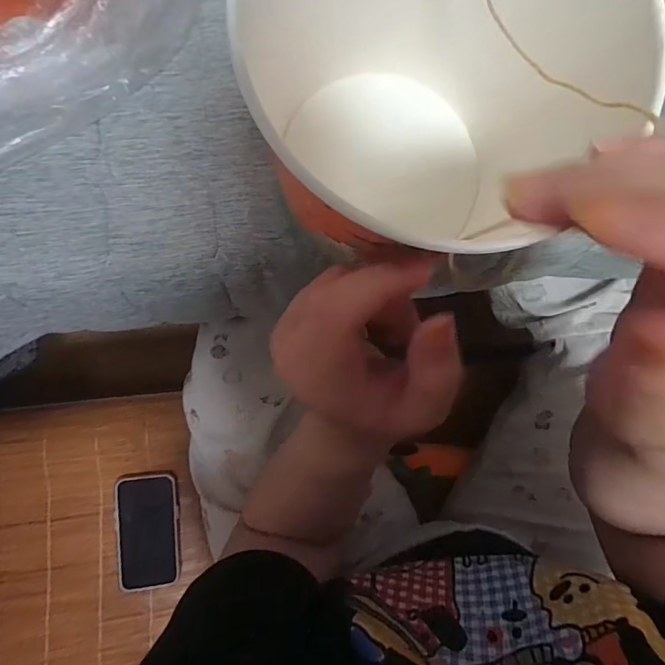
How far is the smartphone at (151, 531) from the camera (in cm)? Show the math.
Opposite edges: (145, 473), (151, 589)
Actual size parallel to the image plane ~ 15.4 cm
Size in the image = sqrt((151 - 145)**2 + (589 - 473)**2) = 116 px
Focal length ~ 440 px
Depth = focal length * actual size / size in the image = 440 * 15.4 / 116 = 58.4 cm
